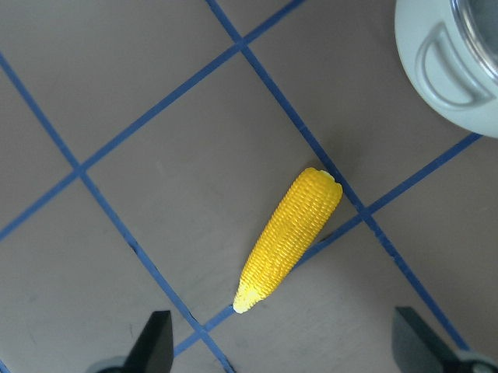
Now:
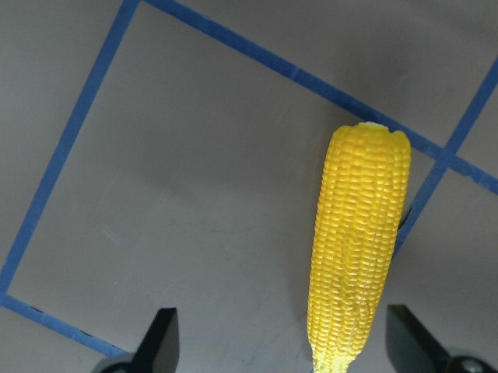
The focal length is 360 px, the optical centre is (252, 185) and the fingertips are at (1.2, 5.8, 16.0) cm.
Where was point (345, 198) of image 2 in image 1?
[293, 204]
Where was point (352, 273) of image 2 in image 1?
[279, 245]
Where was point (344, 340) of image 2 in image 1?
[259, 282]
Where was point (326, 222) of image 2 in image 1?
[278, 213]
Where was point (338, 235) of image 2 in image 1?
[281, 222]
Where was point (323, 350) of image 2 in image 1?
[245, 284]
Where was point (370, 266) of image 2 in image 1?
[290, 246]
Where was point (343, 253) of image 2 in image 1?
[279, 232]
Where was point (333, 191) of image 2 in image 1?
[289, 198]
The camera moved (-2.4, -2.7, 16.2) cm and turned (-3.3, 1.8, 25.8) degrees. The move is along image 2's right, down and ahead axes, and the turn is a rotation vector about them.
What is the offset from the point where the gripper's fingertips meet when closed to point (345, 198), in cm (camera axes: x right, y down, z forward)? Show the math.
In image 1: (293, 204)
Lens distortion: small
With the camera's turn undone = (293, 204) rotated by (3.3, -1.8, -25.8) degrees = (282, 167)
Shift in x = 282 - 345 = -63 px
Pixels from centre = 282 - 252 = 30 px
Depth = (focal length * move right - pixels from centre * move ahead) / shift = (360 * (-2.4) - 30 * 16.2) / (-63) = (-864 - 486) / (-63) = -1350 / (-63) = 21.4 cm
Right of the camera = (x - centre x) * depth / focal length = (345 - 252) * 21.4 / 360 = 5.5 cm
Down from the camera = (y - centre y) * depth / focal length = (198 - 185) * 21.4 / 360 = 0.8 cm
From the fingertips = (right, down, depth) - fingertips = (5.5, 0.8, 21.4) - (1.2, 5.8, 16.0) = (4.3, -5.0, 5.4) cm
Would closing now pinch that exact spot? no
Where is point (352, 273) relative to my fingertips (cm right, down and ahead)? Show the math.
In image 1: (279, 245)
Lens distortion: small
With the camera's turn undone = (279, 245) rotated by (3.3, -1.8, -25.8) degrees = (286, 209)
Shift in x = 286 - 352 = -66 px
Pixels from centre = 286 - 252 = 34 px
Depth = (focal length * move right - pixels from centre * move ahead) / shift = (360 * (-2.4) - 34 * 16.2) / (-66) = (-864 - 550.8) / (-66) = -1414.8 / (-66) = 21.4 cm
Right of the camera = (x - centre x) * depth / focal length = (352 - 252) * 21.4 / 360 = 5.9 cm
Down from the camera = (y - centre y) * depth / focal length = (273 - 185) * 21.4 / 360 = 5.2 cm
From the fingertips = (right, down, depth) - fingertips = (5.9, 5.2, 21.4) - (1.2, 5.8, 16.0) = (4.7, -0.6, 5.4) cm
Would closing now pinch that exact spot? no
